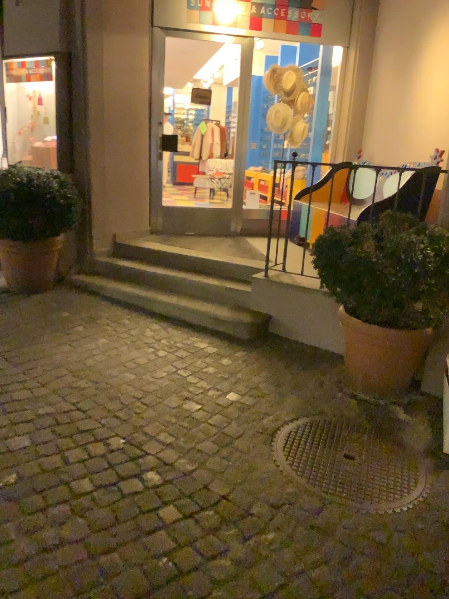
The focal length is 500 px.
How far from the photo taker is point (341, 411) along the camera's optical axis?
108 inches

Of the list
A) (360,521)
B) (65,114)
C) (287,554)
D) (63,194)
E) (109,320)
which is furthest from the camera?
(65,114)

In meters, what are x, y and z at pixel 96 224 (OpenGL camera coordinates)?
(-1.21, 0.64, -4.71)

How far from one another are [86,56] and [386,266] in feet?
10.7

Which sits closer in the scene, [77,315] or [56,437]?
[56,437]

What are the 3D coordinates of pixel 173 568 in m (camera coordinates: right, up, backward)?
(-0.17, -0.92, -1.66)

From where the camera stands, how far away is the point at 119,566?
64.9 inches

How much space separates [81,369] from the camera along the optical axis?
297cm

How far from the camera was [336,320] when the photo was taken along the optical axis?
2906 millimetres

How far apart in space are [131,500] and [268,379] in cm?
132

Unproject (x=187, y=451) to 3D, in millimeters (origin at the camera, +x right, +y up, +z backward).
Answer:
(-168, -731, -2299)

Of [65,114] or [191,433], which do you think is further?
[65,114]

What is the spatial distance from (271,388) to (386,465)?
2.71ft

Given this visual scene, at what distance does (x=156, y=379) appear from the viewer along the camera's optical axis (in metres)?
2.94

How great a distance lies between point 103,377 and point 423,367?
1.86 meters

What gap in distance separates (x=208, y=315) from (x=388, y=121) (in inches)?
108

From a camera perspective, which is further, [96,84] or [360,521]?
[96,84]

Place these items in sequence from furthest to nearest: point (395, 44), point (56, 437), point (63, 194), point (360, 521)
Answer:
point (395, 44) > point (63, 194) > point (56, 437) > point (360, 521)

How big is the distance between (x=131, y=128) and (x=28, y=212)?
4.79ft

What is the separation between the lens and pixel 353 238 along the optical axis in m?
2.75

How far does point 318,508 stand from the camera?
201cm

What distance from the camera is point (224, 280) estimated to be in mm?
4223

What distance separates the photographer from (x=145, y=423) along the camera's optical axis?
8.15 feet
